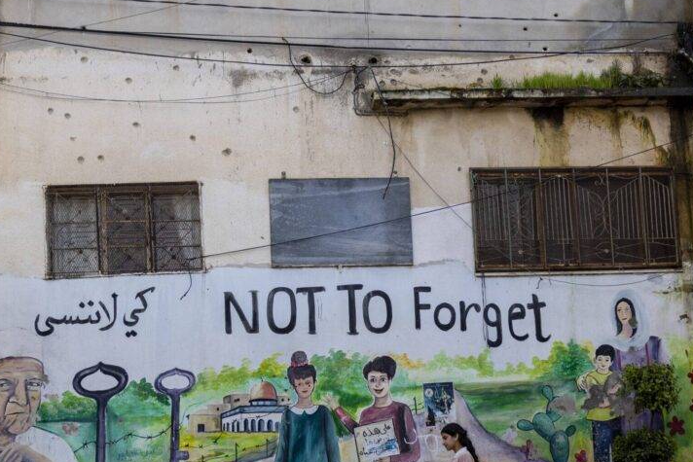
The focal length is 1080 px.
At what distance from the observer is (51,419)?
421 inches

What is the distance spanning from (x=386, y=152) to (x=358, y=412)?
9.16ft

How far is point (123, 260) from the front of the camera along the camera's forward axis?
11081mm

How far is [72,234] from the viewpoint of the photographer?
11.1 m

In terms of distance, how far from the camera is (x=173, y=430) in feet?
35.6

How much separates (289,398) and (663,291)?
4268mm

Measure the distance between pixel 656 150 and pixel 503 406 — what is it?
3342mm

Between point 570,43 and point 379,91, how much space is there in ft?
7.77

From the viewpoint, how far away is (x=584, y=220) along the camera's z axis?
11.9 metres

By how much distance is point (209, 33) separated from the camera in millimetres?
11521

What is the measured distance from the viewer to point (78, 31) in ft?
37.2

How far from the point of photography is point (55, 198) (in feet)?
36.4

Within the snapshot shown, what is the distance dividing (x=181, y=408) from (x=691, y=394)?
18.0 ft

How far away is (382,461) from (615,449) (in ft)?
8.11

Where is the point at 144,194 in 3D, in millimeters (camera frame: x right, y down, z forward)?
(-2102, -384, 11186)

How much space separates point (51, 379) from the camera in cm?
1076

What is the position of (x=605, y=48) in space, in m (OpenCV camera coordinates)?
(2.90, -2.04, 12.19)

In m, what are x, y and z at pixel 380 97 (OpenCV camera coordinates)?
(0.35, -1.40, 11.42)
